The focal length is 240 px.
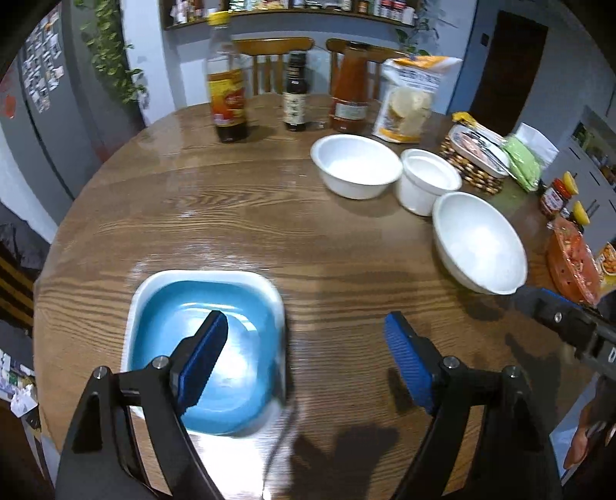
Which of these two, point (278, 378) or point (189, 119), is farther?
point (189, 119)

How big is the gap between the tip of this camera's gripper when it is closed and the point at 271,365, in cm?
6.2

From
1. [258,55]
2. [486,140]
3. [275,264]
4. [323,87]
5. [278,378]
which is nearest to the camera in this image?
[278,378]

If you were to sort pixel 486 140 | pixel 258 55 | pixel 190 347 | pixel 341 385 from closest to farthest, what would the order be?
pixel 190 347
pixel 341 385
pixel 486 140
pixel 258 55

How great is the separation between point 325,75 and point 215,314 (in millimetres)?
1459

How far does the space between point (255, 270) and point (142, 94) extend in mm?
1416

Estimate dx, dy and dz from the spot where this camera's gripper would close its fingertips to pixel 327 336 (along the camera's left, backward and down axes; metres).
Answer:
(-0.017, -0.075, 0.043)

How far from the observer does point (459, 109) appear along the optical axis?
246.6 centimetres

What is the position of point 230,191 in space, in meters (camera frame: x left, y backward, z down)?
(0.107, -0.304, -0.082)

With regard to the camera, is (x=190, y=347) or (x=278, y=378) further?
(x=278, y=378)

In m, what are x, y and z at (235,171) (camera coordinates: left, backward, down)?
(0.111, -0.329, -0.120)

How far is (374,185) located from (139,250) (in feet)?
0.982

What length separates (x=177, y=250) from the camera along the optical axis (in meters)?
0.247

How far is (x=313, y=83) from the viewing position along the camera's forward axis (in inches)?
44.97

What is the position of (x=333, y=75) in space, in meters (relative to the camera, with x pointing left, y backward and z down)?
(-0.121, -0.931, -0.870)

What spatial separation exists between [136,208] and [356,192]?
1.042 ft

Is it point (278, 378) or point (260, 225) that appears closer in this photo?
point (278, 378)

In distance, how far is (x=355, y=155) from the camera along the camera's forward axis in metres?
0.327

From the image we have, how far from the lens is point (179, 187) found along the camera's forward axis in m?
0.307

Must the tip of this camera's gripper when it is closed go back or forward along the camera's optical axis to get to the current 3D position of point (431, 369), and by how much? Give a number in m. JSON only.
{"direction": "back", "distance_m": 0.063}

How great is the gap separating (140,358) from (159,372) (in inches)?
5.60

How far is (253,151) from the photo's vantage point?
0.361m

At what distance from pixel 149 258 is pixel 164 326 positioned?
103mm

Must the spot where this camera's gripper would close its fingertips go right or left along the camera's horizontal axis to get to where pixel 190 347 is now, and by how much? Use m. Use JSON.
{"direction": "left", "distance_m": 0.046}

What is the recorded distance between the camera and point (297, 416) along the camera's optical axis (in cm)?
16.3

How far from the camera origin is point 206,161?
0.344 metres

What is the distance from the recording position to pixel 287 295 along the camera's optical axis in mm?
225
